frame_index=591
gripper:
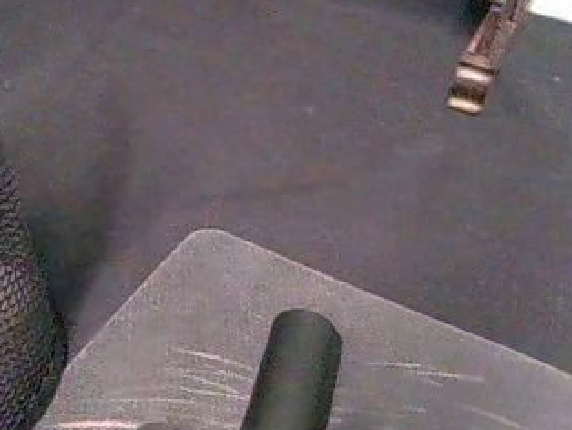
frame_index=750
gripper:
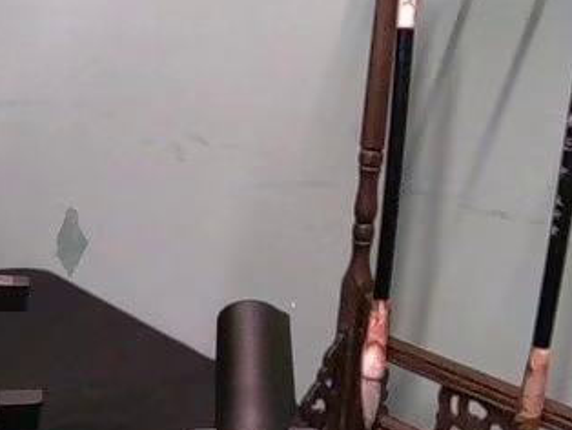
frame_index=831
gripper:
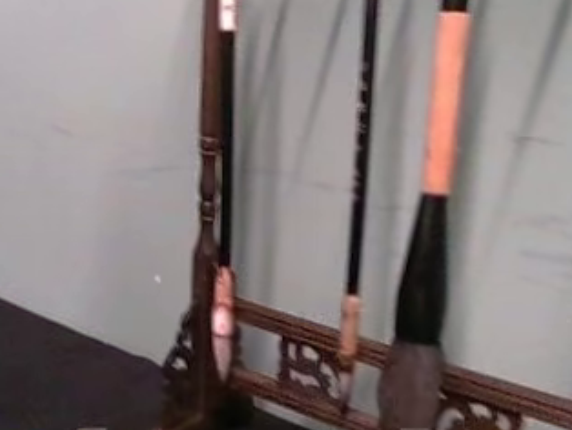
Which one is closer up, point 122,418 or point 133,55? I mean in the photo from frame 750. point 122,418
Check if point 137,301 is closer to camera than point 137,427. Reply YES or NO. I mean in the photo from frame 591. NO
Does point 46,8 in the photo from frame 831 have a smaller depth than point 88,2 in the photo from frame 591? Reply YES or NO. NO
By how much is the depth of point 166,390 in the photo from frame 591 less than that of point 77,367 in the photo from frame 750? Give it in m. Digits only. 0.369
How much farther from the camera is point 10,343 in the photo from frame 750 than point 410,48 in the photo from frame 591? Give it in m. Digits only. 0.261
